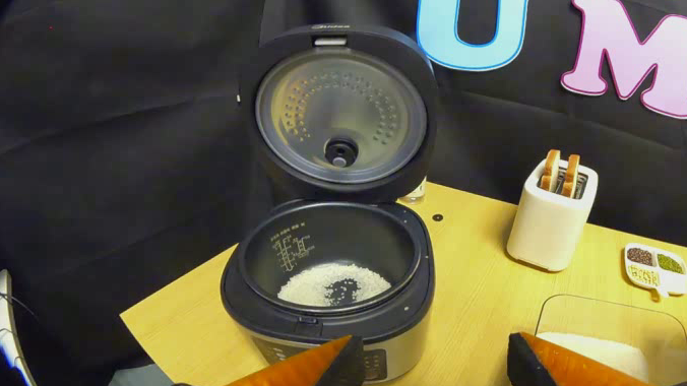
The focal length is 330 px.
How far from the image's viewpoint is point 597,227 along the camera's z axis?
0.590 meters

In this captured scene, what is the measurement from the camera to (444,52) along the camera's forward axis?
0.742 m

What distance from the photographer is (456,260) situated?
55.0 centimetres

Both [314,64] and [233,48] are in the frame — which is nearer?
[314,64]

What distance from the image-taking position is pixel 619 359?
25.9 centimetres

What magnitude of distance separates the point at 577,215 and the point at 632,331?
9.70 inches

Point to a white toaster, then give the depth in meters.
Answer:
[551, 222], 0.445 meters

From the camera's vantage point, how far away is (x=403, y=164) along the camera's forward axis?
40.5 cm

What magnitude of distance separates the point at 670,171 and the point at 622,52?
362 millimetres

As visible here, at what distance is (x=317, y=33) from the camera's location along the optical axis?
0.931 ft

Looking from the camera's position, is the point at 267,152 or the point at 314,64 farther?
the point at 267,152

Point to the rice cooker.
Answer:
(330, 277)

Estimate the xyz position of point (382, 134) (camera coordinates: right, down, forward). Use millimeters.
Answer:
(45, -80, 385)

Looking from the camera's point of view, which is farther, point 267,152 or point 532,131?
point 532,131

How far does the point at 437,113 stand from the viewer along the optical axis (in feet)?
1.079

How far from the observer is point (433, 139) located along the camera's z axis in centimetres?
35.8

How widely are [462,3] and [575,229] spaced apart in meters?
0.677

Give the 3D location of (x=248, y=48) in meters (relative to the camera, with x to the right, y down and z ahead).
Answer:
(-0.350, -0.528, 0.956)

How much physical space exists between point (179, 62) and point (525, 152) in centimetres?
100.1
